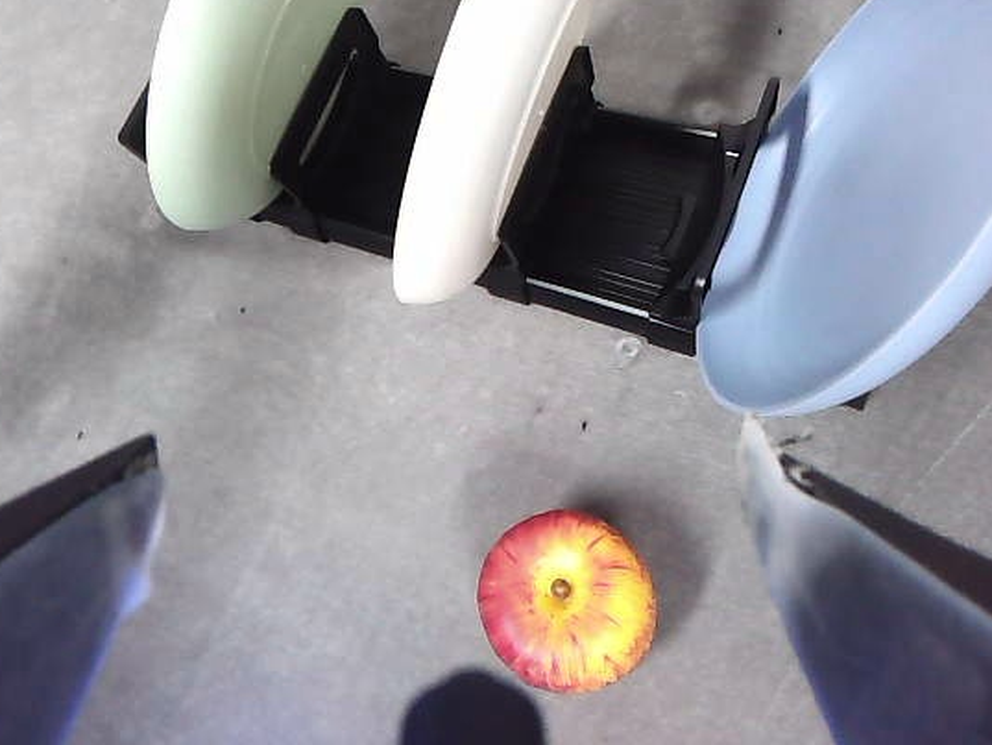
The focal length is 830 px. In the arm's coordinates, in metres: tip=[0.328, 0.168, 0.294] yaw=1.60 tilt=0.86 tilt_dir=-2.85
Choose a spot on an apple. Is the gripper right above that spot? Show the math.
Apple: pixel (569, 603)
Where the gripper would land: (609, 601)
Error right in the image: about -0.015 m
Error up in the image: about -0.001 m
Image right, in the arm's axes = (cos(yaw), sin(yaw)) = (cos(1.60), sin(1.60)) = (-0.029, 1.000)
Image up, in the arm's axes = (-sin(yaw), cos(yaw)) = (-1.000, -0.029)
Move = error right * image right + error up * image up = -0.015 * (-0.029, 1.000) + (-0.001) * (-1.000, -0.029) = (0.001, -0.015) m
Target = tip + move = (0.328, 0.168) + (0.001, -0.015) = (0.329, 0.153) m
Distance to move = sqrt(0.001^2 + (-0.015)^2) = 0.015 m
Lined up (within 0.02 m)? 0.015 < 0.02, so yes
